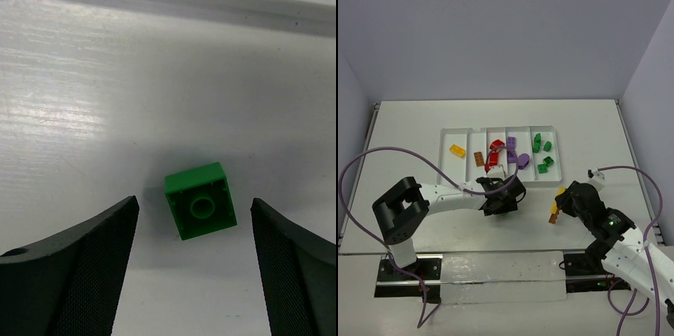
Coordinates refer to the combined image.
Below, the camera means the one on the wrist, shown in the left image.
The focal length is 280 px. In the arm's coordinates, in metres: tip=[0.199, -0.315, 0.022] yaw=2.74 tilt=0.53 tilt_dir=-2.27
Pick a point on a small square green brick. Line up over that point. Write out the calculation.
Small square green brick: pixel (199, 201)
Going straight down, the gripper lands at: (193, 202)
Offset right in the image ≈ 0.002 m
Offset up in the image ≈ 0.003 m
Image right, in the arm's axes = (cos(yaw), sin(yaw)) = (cos(2.74), sin(2.74)) = (-0.920, 0.391)
Image up, in the arm's axes = (-sin(yaw), cos(yaw)) = (-0.391, -0.920)
Move = offset right × image right + offset up × image up = 0.002 × (-0.920, 0.391) + 0.003 × (-0.391, -0.920) = (-0.003, -0.002) m
Goal = tip + move = (0.199, -0.315) + (-0.003, -0.002) = (0.196, -0.317) m
Distance to move = √((-0.003)² + (-0.002)²) = 0.004 m
Lined up before moving (within 0.02 m)? 0.004 < 0.02, so yes
